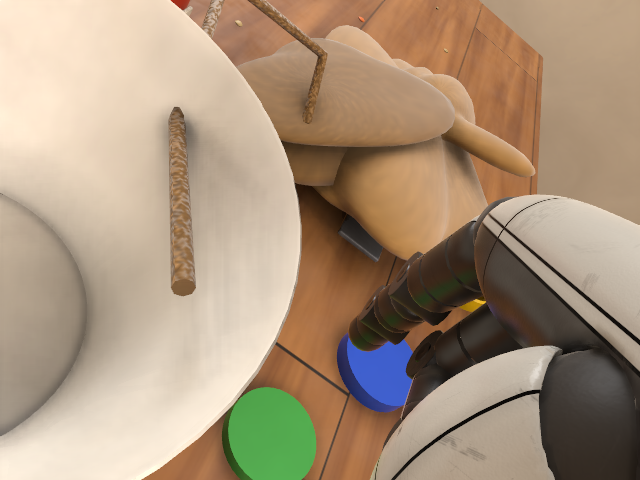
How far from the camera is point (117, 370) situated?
0.781 feet

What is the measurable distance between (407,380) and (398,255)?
0.086 m

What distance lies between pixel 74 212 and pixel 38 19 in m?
0.095

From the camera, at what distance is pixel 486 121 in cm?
72.9

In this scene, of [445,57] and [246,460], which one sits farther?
[445,57]

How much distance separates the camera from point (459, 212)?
0.477 m

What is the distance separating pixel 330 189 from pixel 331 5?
0.338 metres

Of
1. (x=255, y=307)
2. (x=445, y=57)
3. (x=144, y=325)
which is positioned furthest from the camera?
(x=445, y=57)

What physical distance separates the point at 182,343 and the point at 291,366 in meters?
0.136

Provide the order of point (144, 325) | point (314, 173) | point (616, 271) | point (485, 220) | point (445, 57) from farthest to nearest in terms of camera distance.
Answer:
1. point (445, 57)
2. point (314, 173)
3. point (144, 325)
4. point (485, 220)
5. point (616, 271)

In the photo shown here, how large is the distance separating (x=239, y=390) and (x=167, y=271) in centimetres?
11.0

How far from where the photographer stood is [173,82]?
27.0 cm

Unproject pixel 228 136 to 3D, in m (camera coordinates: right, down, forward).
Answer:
(-0.042, -0.048, 0.261)

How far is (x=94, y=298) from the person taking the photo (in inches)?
11.41

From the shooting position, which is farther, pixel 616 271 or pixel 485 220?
pixel 485 220

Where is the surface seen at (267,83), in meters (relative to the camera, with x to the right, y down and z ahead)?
(-0.038, -0.112, 0.405)

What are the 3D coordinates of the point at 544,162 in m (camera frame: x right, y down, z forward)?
(0.909, -0.314, 2.279)

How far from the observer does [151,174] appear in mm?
280

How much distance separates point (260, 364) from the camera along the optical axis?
0.178 m

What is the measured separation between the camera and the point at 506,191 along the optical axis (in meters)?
0.647

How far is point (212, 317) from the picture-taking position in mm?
222

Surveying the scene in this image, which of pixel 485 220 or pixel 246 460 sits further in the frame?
pixel 246 460

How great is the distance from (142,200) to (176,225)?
0.088 metres
